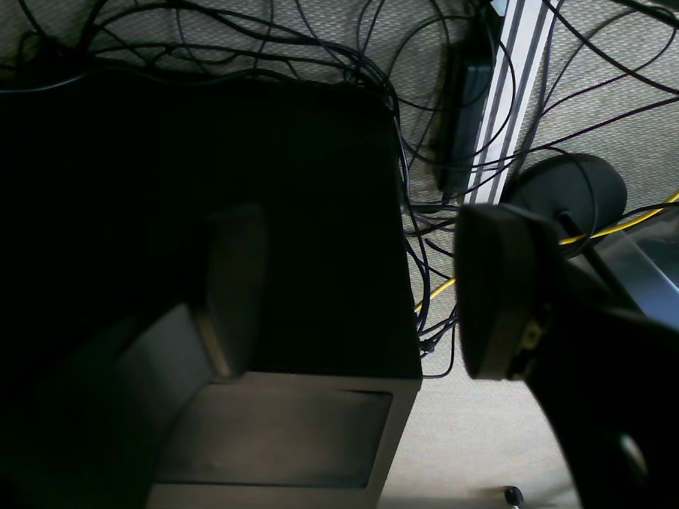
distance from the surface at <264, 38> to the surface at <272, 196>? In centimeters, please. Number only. 27.5
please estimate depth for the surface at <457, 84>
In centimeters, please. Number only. 46.1
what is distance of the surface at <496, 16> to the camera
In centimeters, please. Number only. 41.6
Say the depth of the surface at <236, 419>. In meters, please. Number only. 0.266
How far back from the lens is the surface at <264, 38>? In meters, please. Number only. 0.519
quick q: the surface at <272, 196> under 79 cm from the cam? Yes
